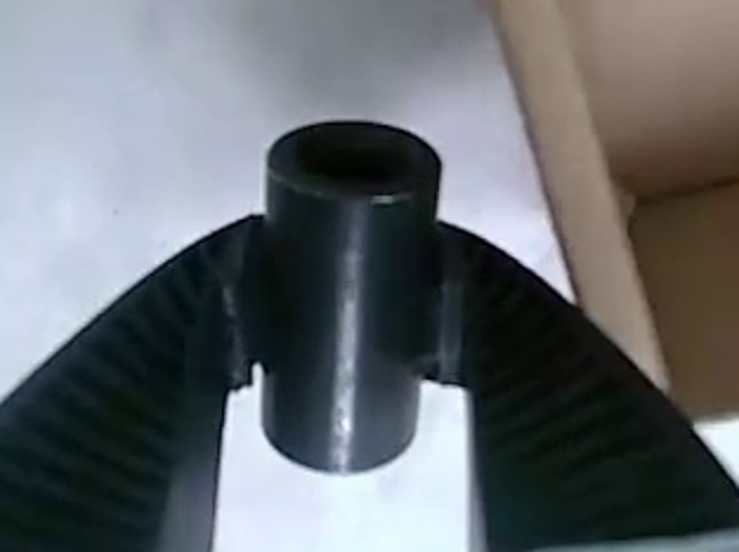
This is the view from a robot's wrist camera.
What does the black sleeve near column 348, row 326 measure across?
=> 2.6 centimetres
